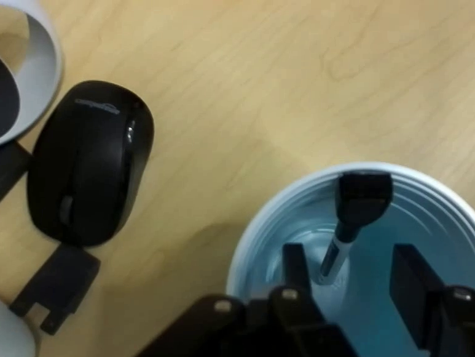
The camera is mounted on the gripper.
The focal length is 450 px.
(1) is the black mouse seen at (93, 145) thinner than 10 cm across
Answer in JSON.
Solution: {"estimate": true}
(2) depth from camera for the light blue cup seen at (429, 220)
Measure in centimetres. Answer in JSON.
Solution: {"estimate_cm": 17.5}
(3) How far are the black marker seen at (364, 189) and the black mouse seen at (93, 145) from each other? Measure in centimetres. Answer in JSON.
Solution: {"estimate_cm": 16.2}
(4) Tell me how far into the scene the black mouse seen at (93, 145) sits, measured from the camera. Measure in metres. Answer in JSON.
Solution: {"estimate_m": 0.248}
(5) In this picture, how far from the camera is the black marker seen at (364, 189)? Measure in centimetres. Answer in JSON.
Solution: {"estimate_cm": 15.5}
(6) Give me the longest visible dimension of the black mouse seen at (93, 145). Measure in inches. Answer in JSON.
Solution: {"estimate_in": 3.7}
